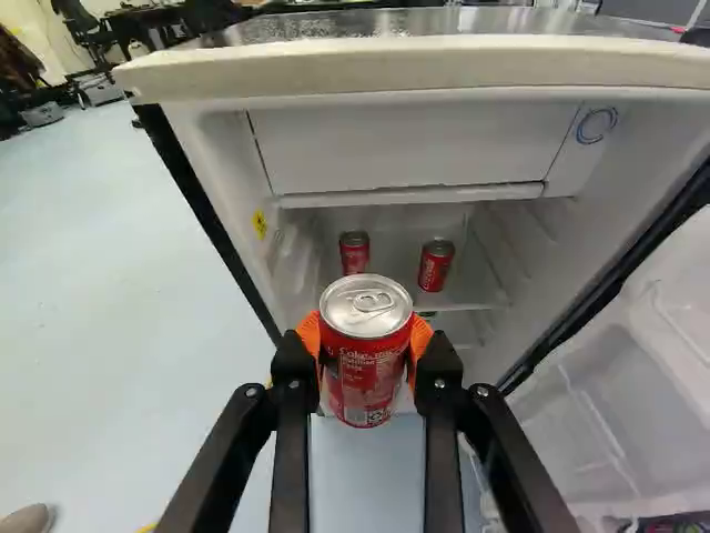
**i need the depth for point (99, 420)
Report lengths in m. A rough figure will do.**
Approximately 0.75 metres.

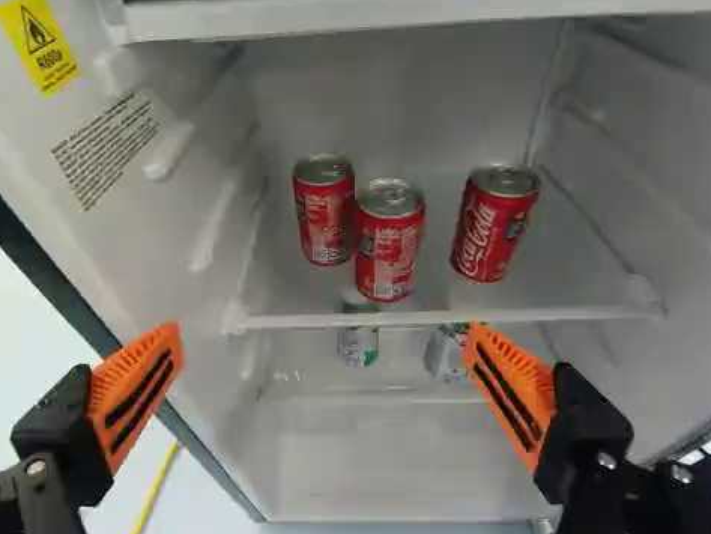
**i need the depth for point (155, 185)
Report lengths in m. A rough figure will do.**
Approximately 0.21 metres.

